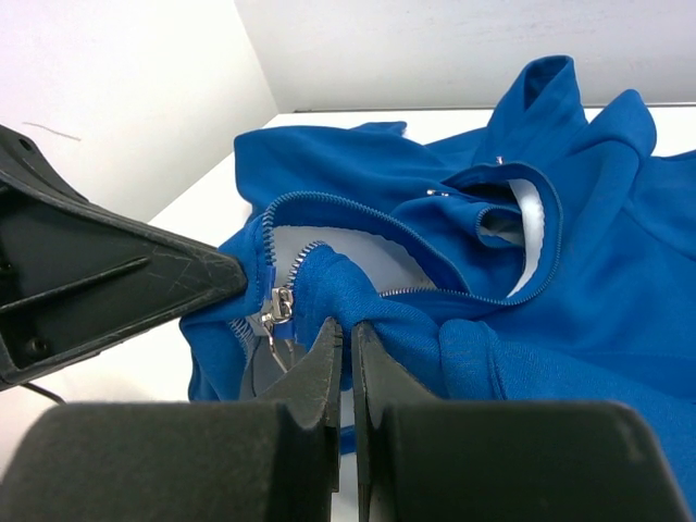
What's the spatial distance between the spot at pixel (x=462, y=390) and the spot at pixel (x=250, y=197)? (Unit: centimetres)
43.2 centimetres
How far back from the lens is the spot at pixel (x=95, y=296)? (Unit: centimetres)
16.0 centimetres
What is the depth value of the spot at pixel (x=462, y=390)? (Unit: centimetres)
14.6 centimetres
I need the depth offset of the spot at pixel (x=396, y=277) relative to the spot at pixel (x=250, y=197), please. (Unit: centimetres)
-29.6 centimetres
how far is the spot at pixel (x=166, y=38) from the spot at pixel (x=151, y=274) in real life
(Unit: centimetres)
72.7 centimetres
